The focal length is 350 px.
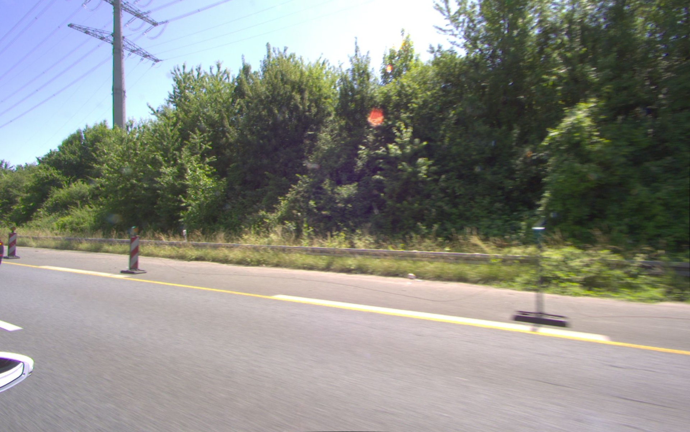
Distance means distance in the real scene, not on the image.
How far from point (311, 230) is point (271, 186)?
6.14 metres

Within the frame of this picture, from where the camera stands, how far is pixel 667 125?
11.5m

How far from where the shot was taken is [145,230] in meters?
25.6

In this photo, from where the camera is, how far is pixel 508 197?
1631 cm

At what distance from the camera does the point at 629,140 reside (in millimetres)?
11222

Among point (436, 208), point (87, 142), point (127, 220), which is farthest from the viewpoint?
point (87, 142)

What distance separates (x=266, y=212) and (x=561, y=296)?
14.0m

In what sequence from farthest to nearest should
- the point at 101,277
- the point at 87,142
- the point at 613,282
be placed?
the point at 87,142 → the point at 101,277 → the point at 613,282

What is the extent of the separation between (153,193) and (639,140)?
26787 millimetres

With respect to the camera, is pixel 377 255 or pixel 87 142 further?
pixel 87 142

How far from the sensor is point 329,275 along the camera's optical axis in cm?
1119

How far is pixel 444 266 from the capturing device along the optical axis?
10457 millimetres

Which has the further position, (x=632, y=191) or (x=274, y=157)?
(x=274, y=157)

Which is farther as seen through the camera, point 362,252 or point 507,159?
point 507,159

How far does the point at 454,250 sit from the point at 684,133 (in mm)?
8205

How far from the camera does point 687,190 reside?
10.0 meters

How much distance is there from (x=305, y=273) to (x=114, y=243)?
1581 centimetres

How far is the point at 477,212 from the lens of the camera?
44.5 ft

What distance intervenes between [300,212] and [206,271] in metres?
6.07

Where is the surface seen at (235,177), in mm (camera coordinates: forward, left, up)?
(23005, 7193, 2819)

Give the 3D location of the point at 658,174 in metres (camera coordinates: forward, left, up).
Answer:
(10.86, -9.65, 1.41)

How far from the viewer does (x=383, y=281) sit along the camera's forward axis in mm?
10168

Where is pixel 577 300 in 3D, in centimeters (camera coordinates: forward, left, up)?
(769, -505, -162)
